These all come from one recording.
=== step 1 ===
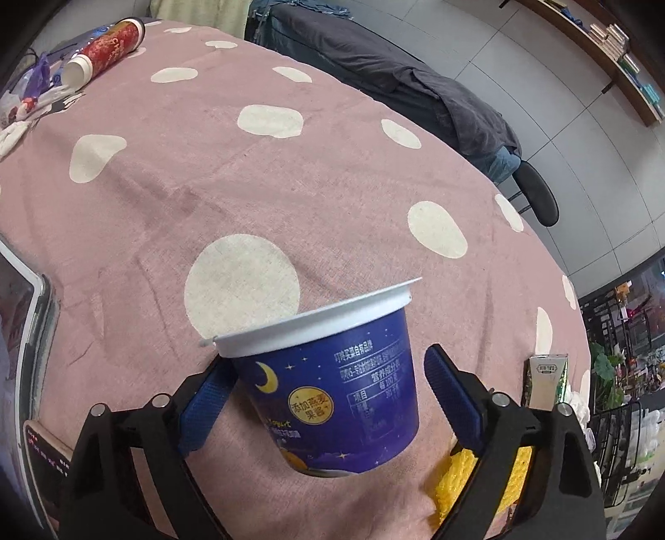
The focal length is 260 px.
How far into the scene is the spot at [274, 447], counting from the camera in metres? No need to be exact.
0.11
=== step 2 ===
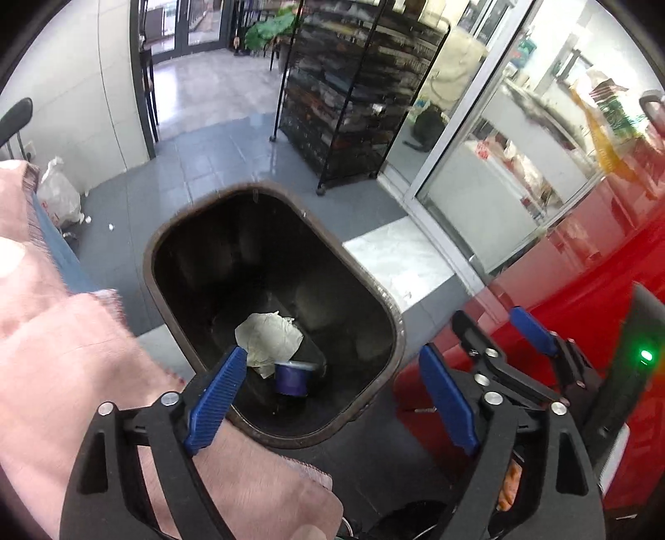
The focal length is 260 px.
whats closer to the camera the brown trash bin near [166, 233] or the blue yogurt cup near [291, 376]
brown trash bin
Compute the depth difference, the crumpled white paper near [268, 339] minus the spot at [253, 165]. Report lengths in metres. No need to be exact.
-0.56
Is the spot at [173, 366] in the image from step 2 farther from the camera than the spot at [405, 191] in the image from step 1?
yes
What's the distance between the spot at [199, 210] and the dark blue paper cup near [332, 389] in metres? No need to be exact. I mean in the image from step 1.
0.14
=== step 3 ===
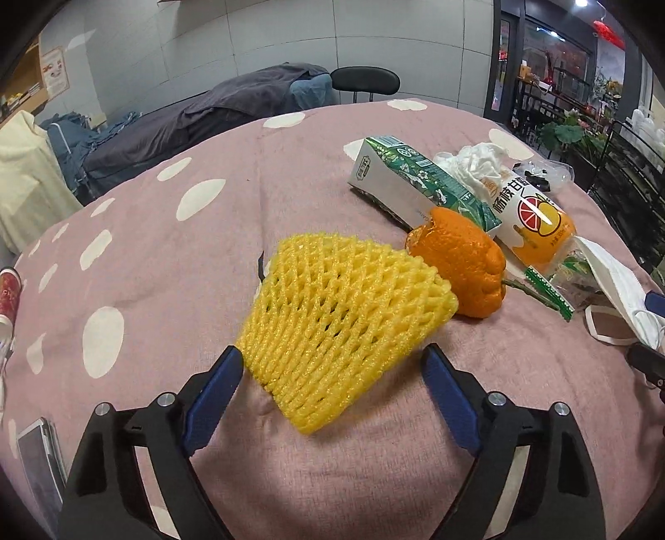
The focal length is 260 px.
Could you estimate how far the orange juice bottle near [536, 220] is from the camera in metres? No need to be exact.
0.15
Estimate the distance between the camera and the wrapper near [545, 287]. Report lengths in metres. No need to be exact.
0.14
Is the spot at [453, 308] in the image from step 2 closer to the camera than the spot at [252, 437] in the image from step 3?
no
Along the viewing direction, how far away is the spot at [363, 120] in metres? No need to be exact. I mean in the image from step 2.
0.80
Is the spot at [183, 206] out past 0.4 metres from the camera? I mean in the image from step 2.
yes
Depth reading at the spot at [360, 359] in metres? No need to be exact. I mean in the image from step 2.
0.37
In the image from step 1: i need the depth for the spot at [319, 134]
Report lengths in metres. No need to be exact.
0.23
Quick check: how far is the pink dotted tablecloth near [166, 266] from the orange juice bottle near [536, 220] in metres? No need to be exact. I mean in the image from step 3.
0.31
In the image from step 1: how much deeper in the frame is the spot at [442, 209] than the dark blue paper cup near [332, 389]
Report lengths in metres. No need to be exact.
0.17
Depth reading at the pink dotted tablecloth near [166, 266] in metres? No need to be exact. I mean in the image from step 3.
0.19
